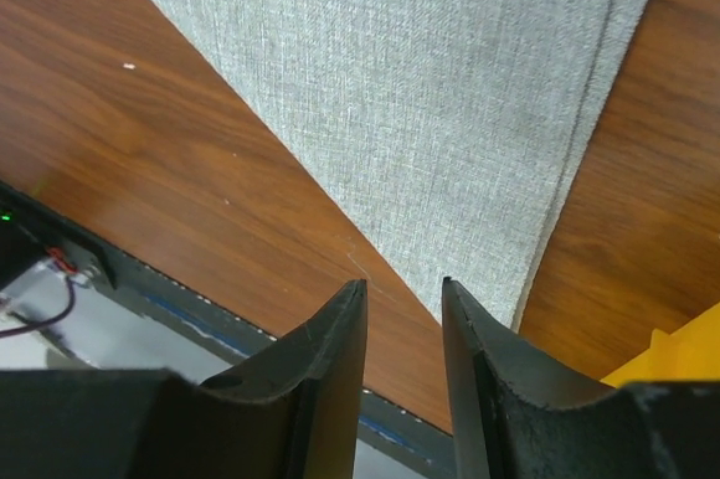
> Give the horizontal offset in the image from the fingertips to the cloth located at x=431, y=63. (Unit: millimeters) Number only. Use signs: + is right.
+10
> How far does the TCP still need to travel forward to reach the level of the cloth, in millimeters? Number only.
67
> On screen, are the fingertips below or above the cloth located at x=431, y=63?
below
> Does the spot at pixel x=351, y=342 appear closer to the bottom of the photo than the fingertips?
yes
